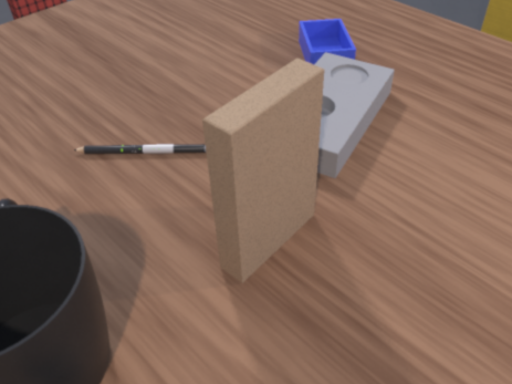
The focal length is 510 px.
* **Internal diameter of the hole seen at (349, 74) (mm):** 36
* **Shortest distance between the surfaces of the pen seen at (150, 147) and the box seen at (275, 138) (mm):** 87
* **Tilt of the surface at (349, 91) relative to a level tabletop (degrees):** 0
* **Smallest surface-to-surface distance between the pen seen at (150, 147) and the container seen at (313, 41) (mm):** 151
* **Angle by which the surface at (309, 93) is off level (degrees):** 90
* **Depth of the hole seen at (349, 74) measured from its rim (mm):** 3
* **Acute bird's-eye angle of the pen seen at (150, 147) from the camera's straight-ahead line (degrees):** 88
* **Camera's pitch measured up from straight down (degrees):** 45
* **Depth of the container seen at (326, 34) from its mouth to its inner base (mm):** 22
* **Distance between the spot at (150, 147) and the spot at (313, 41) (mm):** 246
